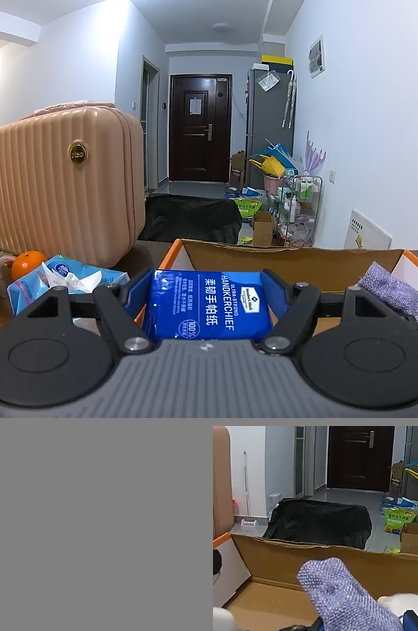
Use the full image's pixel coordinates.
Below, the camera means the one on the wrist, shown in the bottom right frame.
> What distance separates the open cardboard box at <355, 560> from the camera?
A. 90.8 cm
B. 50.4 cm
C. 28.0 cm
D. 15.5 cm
C
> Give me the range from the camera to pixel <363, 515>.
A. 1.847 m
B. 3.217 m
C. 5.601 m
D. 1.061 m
D
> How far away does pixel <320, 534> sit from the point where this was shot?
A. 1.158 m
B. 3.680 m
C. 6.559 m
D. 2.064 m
A
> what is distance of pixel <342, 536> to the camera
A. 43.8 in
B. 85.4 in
A
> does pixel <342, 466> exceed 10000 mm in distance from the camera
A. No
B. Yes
A
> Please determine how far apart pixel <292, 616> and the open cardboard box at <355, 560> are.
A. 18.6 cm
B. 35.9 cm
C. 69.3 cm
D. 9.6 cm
D
